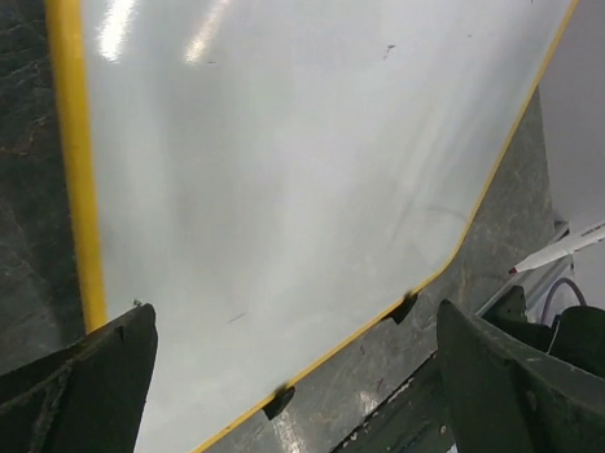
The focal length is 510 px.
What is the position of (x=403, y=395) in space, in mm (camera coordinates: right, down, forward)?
(98, 164, 486)

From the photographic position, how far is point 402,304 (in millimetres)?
432

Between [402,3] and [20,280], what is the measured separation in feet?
0.721

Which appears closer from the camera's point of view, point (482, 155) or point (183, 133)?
point (183, 133)

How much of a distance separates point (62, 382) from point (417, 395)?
18.28 inches

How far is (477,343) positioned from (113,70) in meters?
0.111

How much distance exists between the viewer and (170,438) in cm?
25.8

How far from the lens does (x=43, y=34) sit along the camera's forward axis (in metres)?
0.260

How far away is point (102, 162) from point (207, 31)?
0.153 ft

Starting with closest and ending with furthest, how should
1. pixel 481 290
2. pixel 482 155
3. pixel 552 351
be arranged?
pixel 482 155
pixel 552 351
pixel 481 290

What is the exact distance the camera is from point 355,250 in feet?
0.993

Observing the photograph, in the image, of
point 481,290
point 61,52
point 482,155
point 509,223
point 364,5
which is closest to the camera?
point 61,52

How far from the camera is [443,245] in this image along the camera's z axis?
0.429 metres

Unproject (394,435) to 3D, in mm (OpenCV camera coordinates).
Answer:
(88, 199, 475)

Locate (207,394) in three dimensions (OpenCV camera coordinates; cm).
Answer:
(-5.0, 8.8, 26.4)

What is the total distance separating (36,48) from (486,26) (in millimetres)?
231

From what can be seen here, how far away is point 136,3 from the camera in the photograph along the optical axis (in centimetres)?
12.4

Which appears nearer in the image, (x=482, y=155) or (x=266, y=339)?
(x=266, y=339)

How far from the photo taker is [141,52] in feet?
0.434

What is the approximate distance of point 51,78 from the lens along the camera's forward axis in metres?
0.263

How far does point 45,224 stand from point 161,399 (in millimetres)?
109

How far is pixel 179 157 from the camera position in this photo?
16.1 centimetres

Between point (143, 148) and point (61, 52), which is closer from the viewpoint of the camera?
point (61, 52)
